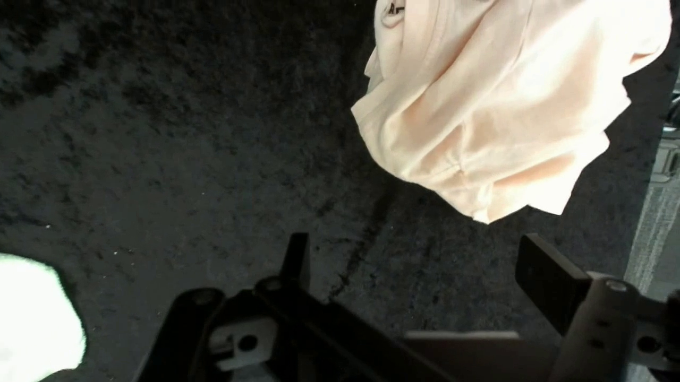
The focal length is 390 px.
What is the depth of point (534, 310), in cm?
32.7
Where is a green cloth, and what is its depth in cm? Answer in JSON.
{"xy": [41, 327], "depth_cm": 32.6}
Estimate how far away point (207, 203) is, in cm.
30.2
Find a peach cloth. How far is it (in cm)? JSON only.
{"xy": [494, 100], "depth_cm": 20.6}
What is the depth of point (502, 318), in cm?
32.8
